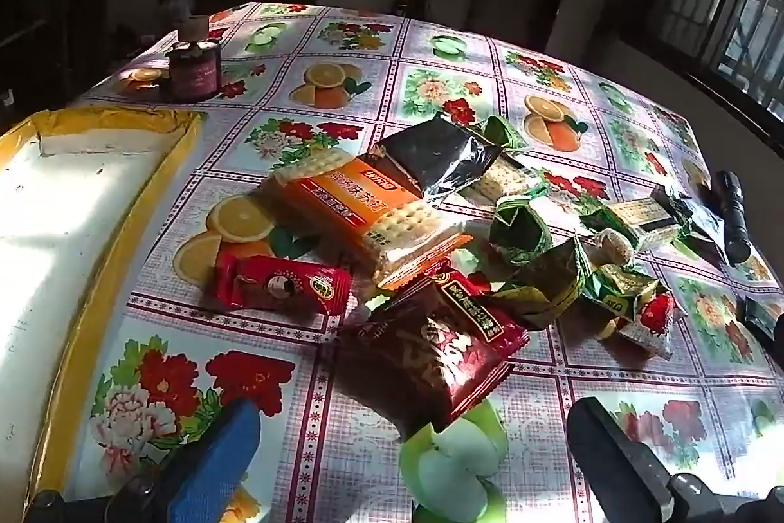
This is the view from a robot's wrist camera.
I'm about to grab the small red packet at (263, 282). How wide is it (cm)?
Around 2.6 cm.
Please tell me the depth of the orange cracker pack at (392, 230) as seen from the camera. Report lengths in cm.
Around 22.2 cm.
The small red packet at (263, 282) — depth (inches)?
Around 7.1 in.
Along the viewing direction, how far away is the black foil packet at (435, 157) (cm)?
Around 27.1 cm.
